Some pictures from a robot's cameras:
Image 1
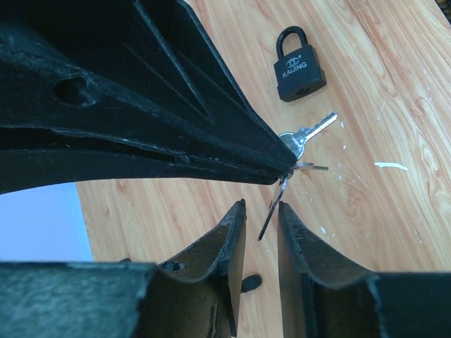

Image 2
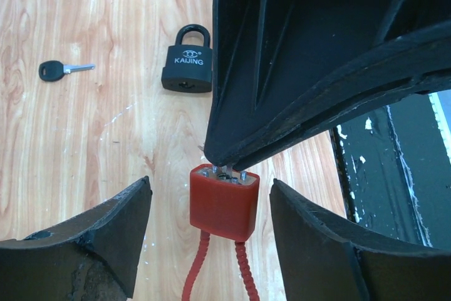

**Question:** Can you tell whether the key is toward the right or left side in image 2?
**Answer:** left

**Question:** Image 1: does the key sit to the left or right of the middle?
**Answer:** right

